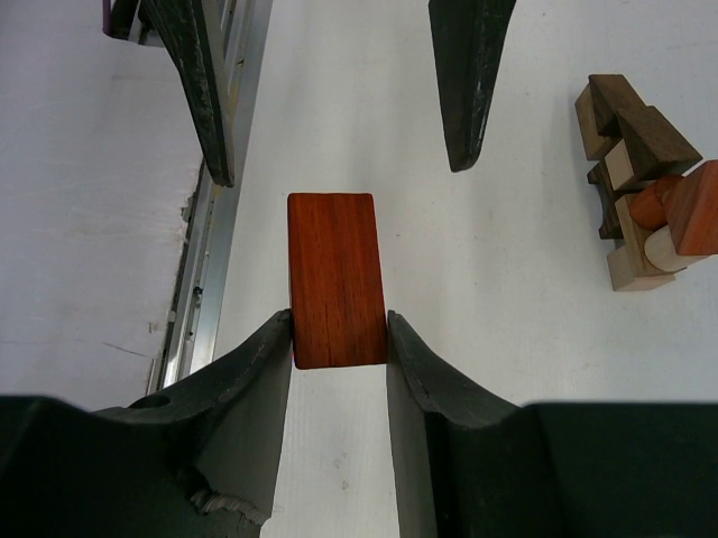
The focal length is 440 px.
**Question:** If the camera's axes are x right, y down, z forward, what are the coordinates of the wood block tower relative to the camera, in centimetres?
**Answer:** (19.5, -4.2, 29.7)

